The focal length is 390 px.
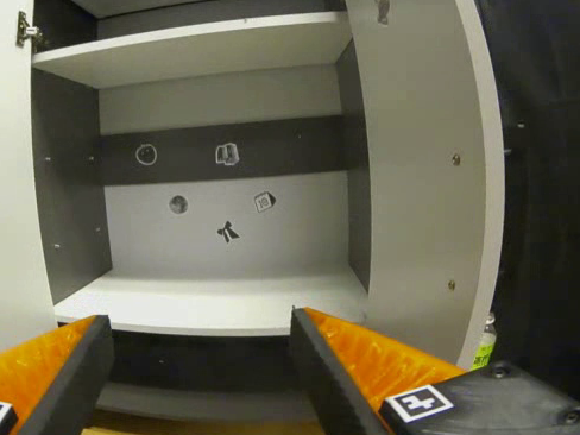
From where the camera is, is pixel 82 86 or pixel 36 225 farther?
pixel 82 86

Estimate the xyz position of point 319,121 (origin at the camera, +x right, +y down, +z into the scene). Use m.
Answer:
(0.062, -0.206, 0.714)

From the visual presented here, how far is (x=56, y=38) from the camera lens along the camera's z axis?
1.566 feet

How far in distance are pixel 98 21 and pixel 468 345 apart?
87.0cm

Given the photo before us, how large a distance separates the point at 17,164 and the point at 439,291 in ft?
1.734

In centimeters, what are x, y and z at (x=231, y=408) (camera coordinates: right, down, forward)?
(-7.1, 36.7, 55.7)

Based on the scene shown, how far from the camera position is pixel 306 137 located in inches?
28.26

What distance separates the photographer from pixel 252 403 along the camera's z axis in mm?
575

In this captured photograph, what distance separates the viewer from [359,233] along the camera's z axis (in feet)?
2.142

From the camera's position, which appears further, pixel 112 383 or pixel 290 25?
pixel 112 383

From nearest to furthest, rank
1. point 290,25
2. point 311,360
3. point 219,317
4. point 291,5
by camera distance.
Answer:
point 311,360 < point 290,25 < point 219,317 < point 291,5

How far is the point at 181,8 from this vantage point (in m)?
0.633

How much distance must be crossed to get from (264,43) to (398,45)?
0.284 m

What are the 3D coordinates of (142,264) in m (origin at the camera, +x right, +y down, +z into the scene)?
(-0.302, 0.121, 0.747)

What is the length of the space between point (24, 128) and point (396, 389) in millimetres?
557

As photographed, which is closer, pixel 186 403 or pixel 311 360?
pixel 311 360

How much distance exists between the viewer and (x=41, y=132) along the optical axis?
47.1cm

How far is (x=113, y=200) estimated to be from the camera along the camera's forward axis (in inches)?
28.31

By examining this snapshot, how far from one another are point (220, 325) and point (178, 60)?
477mm

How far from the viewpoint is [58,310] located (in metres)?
0.498

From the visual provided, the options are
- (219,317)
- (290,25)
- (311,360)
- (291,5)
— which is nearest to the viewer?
(311,360)

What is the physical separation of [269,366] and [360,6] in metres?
0.694

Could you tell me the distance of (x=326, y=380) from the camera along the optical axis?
11.1 centimetres
